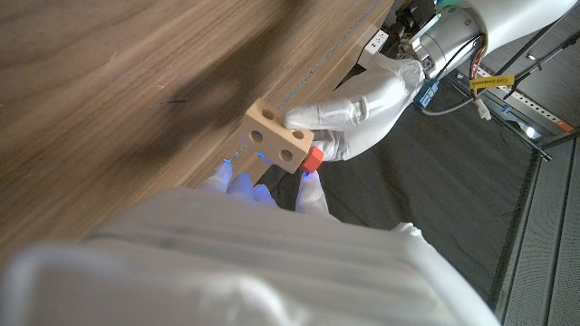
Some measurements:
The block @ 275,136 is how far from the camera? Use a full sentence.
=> The distance between the lens and the block @ 275,136 is 17.7cm.
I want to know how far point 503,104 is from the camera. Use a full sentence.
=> Point 503,104 lies at roughly 170.7cm from the camera.
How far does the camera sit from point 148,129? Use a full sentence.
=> The camera sees point 148,129 at a depth of 19.7cm.
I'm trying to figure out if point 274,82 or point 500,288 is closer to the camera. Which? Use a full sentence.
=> Between point 274,82 and point 500,288, the one closer to the camera is point 274,82.
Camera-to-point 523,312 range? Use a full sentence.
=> From the viewpoint of this photo, point 523,312 is 123.9cm away.
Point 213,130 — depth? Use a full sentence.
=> Point 213,130 lies at roughly 28.7cm from the camera.
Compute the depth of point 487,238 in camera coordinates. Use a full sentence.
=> The distance from the camera to point 487,238 is 71.6cm.
